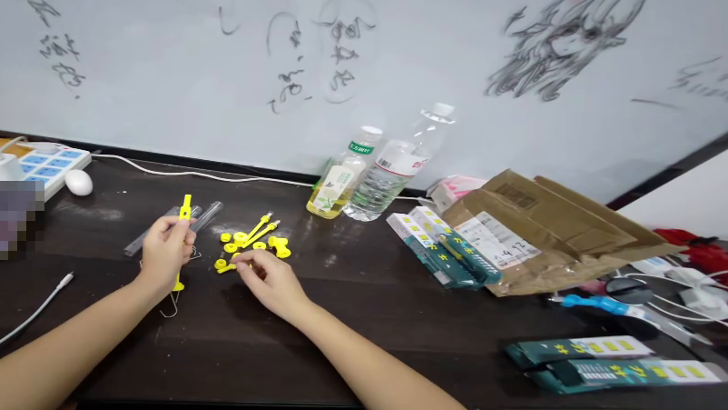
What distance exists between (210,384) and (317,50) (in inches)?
25.46

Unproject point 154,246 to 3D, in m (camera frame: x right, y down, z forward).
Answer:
(-0.243, 0.065, 0.294)

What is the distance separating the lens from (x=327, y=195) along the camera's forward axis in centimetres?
58.4

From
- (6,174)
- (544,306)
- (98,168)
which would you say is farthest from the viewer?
(544,306)

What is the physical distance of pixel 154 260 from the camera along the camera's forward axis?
28.4 cm

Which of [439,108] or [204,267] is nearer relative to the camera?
[204,267]

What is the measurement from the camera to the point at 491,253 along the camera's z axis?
653 mm

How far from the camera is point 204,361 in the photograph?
291mm

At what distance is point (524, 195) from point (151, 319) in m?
0.64

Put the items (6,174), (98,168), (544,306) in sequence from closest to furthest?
(6,174)
(98,168)
(544,306)

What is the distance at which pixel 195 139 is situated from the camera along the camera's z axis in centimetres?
56.3

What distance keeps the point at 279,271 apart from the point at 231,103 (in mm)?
438

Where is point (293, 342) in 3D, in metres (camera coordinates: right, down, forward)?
(-0.087, 0.232, 0.367)

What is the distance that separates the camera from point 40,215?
324 millimetres

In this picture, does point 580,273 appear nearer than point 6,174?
No

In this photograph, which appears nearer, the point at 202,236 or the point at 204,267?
the point at 204,267

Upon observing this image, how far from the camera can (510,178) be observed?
639 millimetres

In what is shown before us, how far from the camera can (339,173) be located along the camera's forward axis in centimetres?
55.2

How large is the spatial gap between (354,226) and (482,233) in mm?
234

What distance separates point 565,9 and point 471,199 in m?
0.40

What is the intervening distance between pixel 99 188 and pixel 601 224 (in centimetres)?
81.5

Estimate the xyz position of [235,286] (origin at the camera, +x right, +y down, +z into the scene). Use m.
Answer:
(-0.182, 0.158, 0.395)

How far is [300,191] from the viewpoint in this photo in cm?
68.2
